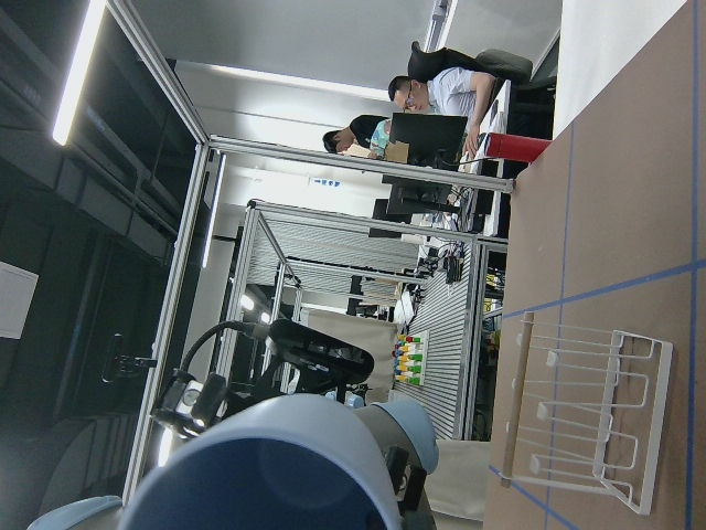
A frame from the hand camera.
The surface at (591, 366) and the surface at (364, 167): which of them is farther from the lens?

the surface at (364, 167)

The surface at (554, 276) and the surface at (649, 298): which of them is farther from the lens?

the surface at (554, 276)

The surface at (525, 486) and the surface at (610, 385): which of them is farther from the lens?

the surface at (525, 486)

